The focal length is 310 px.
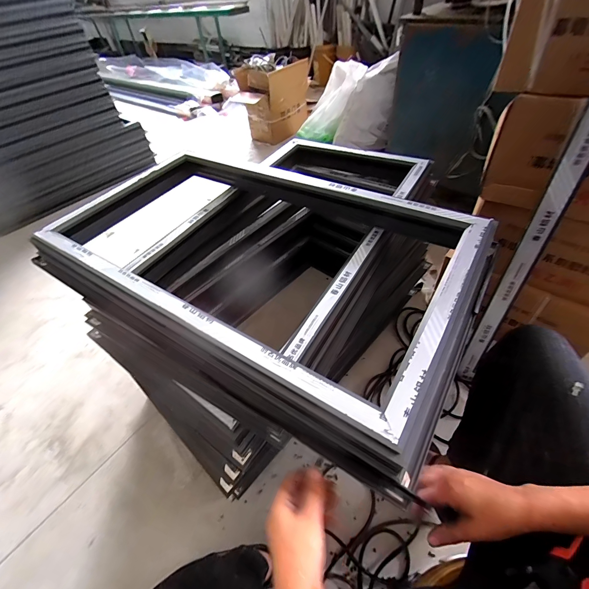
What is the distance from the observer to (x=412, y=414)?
365 mm

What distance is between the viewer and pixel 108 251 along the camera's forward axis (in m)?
1.699

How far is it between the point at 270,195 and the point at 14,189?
2.141 meters

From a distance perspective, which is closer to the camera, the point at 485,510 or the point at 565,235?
the point at 485,510

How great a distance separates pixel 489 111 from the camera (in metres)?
1.240

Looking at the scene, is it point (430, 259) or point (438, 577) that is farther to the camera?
point (430, 259)

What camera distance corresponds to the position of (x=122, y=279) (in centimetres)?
56.8

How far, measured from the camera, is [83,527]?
865 mm

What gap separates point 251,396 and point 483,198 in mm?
847

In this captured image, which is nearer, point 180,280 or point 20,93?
point 180,280

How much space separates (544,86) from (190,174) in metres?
0.894

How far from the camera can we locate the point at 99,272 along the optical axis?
59.0cm

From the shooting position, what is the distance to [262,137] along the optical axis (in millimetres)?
2504

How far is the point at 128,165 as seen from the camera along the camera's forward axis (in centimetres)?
231.5

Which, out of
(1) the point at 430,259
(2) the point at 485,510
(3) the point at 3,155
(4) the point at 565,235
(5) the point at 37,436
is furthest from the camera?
(3) the point at 3,155

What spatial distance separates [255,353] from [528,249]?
0.691 meters

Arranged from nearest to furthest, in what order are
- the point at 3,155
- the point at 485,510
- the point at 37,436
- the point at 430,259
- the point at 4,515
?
the point at 485,510, the point at 4,515, the point at 37,436, the point at 430,259, the point at 3,155

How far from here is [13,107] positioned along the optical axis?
5.918 ft

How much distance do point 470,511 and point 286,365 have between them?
28.1cm

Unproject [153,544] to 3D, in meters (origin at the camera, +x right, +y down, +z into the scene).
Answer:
(-0.379, 0.671, 0.832)

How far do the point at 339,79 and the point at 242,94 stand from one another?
87.2 cm

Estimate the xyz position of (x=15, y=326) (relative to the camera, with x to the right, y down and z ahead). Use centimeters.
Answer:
(-128.6, 14.8, 142.7)

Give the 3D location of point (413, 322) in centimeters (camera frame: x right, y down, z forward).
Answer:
(46.1, 11.0, 119.8)
